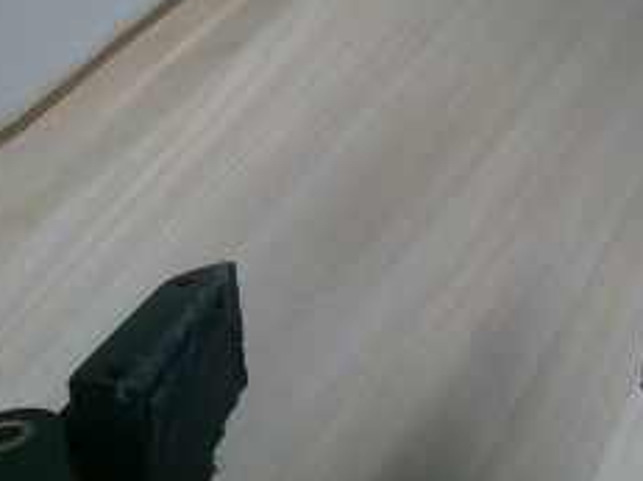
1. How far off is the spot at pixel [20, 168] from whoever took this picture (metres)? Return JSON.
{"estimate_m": 0.183}
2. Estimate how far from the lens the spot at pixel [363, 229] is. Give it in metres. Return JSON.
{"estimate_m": 0.169}
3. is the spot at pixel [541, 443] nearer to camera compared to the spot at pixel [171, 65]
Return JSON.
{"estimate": true}
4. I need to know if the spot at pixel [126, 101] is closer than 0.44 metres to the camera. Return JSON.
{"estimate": true}
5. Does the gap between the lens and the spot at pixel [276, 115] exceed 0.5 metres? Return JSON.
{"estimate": false}
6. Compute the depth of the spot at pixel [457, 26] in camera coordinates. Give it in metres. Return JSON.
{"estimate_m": 0.204}
